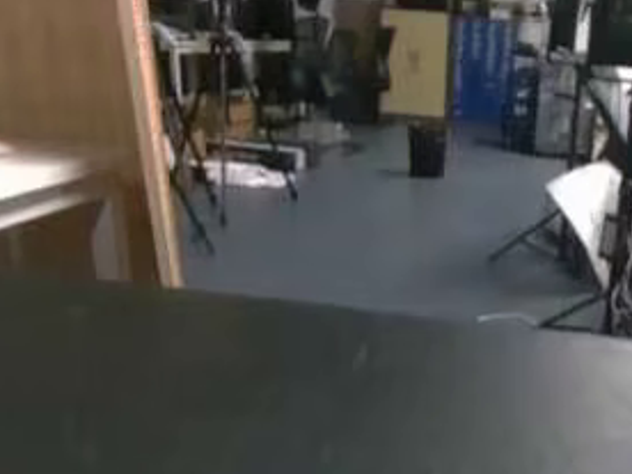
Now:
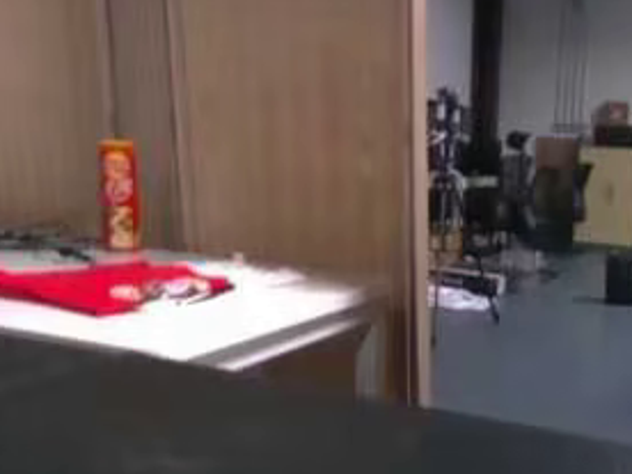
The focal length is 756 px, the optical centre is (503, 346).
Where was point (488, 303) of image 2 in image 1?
[285, 179]
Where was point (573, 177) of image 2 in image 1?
[375, 42]
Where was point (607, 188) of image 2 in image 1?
[412, 55]
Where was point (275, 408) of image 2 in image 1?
out of view
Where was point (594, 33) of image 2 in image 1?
out of view
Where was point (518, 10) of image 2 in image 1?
out of view
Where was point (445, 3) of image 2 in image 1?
out of view
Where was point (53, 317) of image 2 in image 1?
out of view
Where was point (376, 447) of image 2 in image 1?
[37, 324]
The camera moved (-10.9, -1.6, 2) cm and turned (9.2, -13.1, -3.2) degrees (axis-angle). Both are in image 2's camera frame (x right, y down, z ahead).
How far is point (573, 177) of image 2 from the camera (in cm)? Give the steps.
Same point in image 1: (375, 42)
Lens distortion: small
Corrected for the turn = (375, 42) rotated by (-9.2, 13.1, 3.2) degrees = (564, 177)
Disparity in x = 564 − 573 = -9 px, too small to triangulate
Depth by eye ≈ 755.5 cm
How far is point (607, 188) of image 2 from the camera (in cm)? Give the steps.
Same point in image 1: (412, 55)
Lens distortion: small
Corrected for the turn = (412, 55) rotated by (-9.2, 13.1, 3.2) degrees = (598, 188)
Disparity in x = 598 − 607 = -9 px, too small to triangulate
Depth by eye ≈ 775.8 cm
